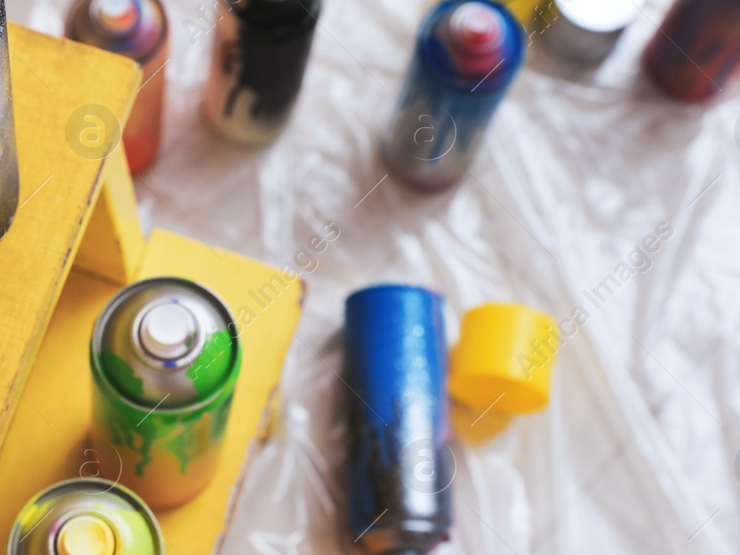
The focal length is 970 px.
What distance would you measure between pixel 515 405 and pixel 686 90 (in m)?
0.41

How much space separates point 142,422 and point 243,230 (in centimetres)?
45

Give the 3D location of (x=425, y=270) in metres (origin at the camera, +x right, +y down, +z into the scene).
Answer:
(0.06, -0.01, 1.01)

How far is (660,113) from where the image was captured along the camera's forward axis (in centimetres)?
111

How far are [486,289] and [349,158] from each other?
0.20 m

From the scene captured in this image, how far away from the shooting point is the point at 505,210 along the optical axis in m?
1.04

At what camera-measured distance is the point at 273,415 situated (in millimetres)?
875

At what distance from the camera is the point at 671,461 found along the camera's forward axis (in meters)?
0.96

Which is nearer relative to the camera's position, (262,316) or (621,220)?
(262,316)

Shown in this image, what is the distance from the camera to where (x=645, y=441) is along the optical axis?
0.96m

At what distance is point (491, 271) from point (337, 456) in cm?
26

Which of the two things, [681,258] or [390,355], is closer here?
[390,355]

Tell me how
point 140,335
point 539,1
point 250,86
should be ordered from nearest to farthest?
point 140,335 < point 250,86 < point 539,1

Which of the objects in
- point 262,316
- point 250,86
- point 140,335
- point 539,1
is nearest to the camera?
point 140,335

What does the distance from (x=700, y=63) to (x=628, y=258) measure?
0.72ft

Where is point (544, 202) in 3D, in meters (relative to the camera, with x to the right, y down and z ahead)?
(0.18, -0.08, 1.04)

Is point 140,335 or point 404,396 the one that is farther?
point 404,396

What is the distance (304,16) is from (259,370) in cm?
32

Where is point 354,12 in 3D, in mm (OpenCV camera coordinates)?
(-18, -293, 1092)

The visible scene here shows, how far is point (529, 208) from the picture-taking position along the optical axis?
1.04 meters

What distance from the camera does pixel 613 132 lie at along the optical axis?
1092 mm

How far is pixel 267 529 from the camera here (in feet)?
2.90

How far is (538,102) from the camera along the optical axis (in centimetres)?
109
